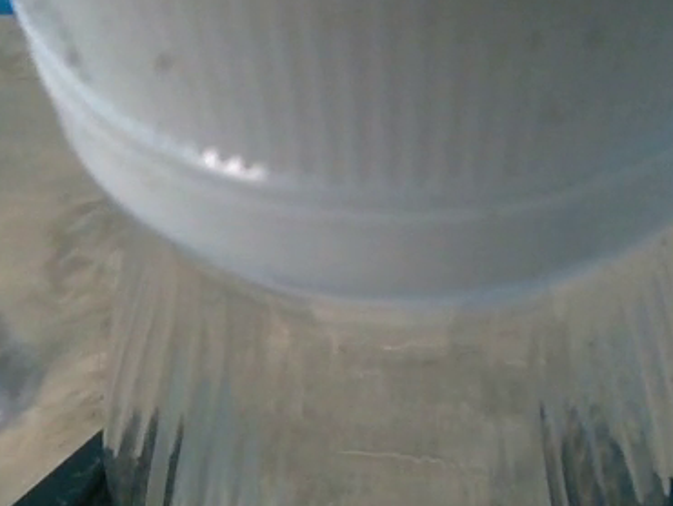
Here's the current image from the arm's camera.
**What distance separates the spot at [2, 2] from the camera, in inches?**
Estimated at 22.3 in.

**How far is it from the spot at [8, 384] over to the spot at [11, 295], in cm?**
Around 7.4 cm.

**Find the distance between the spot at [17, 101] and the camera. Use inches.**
It's 19.0 in away.

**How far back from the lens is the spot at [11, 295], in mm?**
I'd estimate 383 mm.

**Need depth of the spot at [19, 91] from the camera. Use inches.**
Maybe 19.2 in.

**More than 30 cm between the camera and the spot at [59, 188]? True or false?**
True

